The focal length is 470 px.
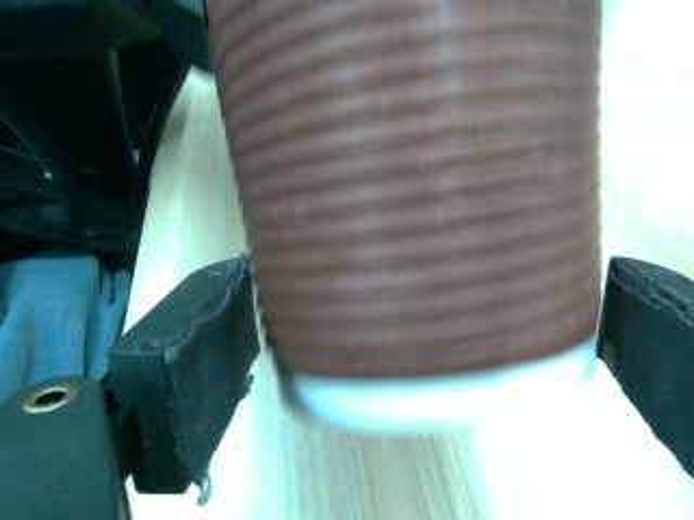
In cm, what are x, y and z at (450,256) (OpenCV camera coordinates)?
(1.4, 0.0, 6.1)

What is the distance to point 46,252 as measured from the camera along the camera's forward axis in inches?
12.63

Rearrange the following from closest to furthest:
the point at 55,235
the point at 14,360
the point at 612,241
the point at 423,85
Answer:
the point at 423,85
the point at 14,360
the point at 612,241
the point at 55,235

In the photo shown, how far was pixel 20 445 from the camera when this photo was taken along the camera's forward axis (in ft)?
0.191

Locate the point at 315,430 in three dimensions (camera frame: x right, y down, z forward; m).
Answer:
(-0.013, 0.072, 0.201)

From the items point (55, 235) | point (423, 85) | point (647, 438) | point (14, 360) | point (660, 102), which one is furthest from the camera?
point (55, 235)

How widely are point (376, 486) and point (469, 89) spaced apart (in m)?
0.167

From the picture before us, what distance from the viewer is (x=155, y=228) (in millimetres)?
309

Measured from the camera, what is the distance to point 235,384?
86mm

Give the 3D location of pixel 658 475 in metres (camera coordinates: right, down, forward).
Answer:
(0.112, 0.078, 0.159)

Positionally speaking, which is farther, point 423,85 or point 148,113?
point 148,113

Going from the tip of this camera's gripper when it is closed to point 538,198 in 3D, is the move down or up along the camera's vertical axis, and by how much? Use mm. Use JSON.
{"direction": "up", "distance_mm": 17}

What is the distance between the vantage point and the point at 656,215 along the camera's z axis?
0.744 ft

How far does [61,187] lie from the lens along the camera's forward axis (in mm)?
334

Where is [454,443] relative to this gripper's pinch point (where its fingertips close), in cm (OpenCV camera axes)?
(2.4, 6.5, 7.3)

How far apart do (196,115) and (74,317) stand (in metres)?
0.198

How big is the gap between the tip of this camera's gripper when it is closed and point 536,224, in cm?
5.2

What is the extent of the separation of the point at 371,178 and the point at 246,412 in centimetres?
17.9

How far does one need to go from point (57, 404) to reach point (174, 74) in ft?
1.105

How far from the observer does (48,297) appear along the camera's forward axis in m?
0.250

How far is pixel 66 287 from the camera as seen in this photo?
0.273m

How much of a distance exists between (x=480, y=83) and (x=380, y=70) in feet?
0.040

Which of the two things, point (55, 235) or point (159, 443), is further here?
point (55, 235)

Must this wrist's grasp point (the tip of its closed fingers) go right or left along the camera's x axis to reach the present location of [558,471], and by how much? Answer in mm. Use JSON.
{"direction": "right", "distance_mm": 60}

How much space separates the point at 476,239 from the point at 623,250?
199 mm

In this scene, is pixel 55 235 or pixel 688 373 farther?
pixel 55 235

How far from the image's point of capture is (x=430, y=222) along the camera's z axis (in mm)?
60
